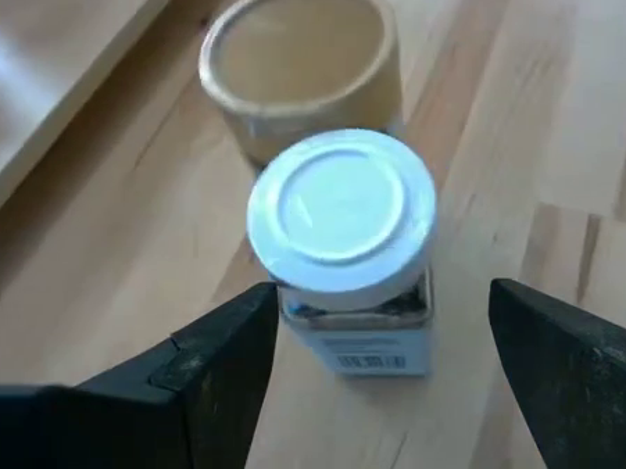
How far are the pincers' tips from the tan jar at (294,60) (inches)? 3.2
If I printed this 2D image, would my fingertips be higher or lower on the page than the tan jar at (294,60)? lower
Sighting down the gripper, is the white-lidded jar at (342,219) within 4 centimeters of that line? yes
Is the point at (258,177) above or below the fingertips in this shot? above
